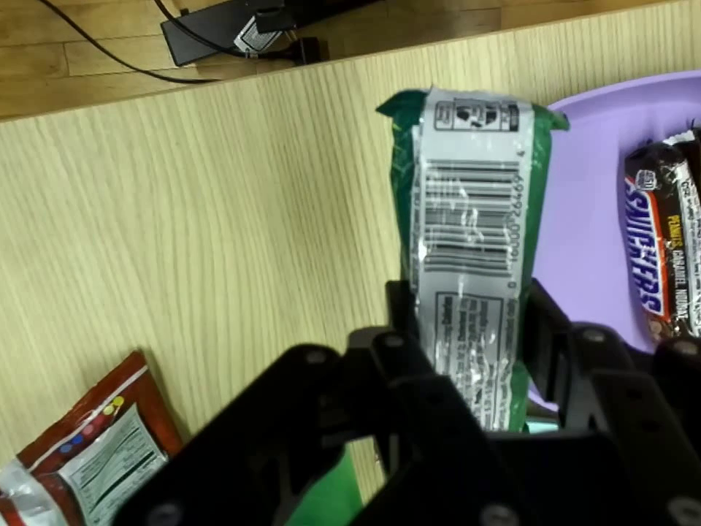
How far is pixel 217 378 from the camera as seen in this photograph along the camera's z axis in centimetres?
32.7

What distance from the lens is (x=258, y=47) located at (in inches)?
34.75

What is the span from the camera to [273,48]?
913mm

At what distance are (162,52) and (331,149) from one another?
79.0 centimetres

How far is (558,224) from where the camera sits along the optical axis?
30.9cm

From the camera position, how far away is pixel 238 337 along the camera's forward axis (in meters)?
0.321

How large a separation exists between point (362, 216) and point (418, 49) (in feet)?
0.312

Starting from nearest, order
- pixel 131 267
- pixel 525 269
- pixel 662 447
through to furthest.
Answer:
pixel 662 447 → pixel 525 269 → pixel 131 267

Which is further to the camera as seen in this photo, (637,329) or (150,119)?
(637,329)

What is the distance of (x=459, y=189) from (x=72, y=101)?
1014 millimetres

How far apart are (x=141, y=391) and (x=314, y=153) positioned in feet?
0.554

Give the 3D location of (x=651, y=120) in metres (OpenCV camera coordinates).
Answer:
(0.170, -0.080, 0.294)

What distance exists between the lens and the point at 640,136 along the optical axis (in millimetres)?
297

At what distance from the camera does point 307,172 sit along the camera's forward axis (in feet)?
0.978

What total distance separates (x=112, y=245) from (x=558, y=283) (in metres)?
0.261

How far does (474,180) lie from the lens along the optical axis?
14.2 cm

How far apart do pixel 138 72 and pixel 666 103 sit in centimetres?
90.1

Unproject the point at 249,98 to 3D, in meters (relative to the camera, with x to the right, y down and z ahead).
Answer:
(-0.054, -0.088, 0.287)

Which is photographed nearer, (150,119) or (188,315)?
(150,119)

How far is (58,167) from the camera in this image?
29.3cm

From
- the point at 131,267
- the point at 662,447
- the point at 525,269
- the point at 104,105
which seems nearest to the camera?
the point at 662,447

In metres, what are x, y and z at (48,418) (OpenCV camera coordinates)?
(-0.183, 0.095, 0.330)
